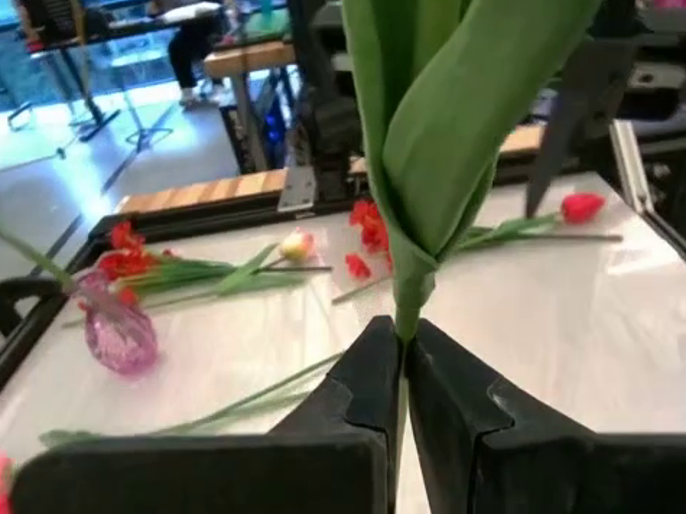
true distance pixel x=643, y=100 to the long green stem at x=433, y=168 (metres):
0.199
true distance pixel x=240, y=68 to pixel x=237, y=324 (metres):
1.512
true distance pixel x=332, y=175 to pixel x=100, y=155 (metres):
3.563
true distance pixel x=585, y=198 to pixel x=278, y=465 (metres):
0.588
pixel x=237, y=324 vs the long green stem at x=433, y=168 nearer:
long green stem at x=433, y=168
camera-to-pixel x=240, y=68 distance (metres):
1.776
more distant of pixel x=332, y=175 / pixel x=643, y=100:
pixel x=332, y=175
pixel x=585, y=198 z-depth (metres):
0.540
